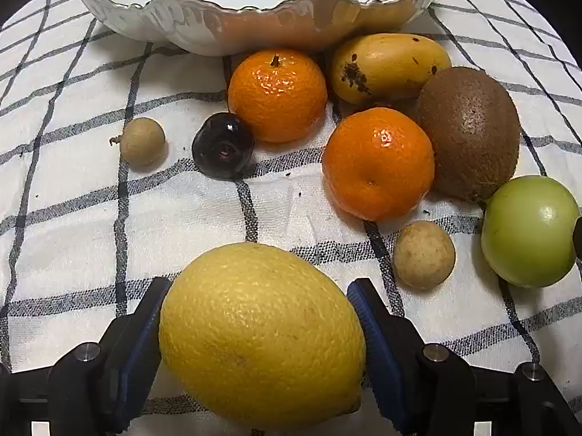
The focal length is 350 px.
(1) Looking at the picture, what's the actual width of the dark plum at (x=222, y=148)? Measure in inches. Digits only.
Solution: 1.0
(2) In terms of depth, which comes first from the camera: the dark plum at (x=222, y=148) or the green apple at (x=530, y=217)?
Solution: green apple
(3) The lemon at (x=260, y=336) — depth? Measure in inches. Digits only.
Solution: 3.0
